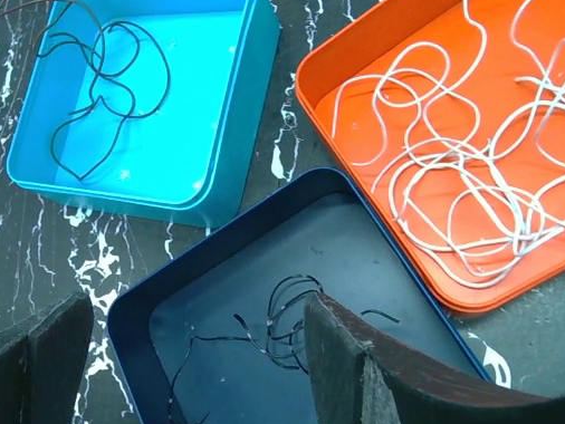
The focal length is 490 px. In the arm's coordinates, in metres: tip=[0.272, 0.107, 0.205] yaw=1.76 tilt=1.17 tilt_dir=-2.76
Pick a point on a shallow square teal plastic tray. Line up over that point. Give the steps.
Shallow square teal plastic tray: at (171, 174)
Where the gripper would land: (325, 339)
Error right in the image ≈ -0.115 m
Error up in the image ≈ 0.135 m
Image right, in the arm's axes = (cos(yaw), sin(yaw)) = (cos(1.76), sin(1.76)) = (-0.188, 0.982)
Image up, in the arm's axes = (-sin(yaw), cos(yaw)) = (-0.982, -0.188)
Move = error right × image right + error up × image up = -0.115 × (-0.188, 0.982) + 0.135 × (-0.982, -0.188) = (-0.111, -0.138) m
Target = tip + move = (0.272, 0.107) + (-0.111, -0.138) = (0.161, -0.031) m
Distance to move = √((-0.111)² + (-0.138)²) = 0.177 m
Already lined up (within 0.02 m)? 0.177 ≥ 0.02, so no
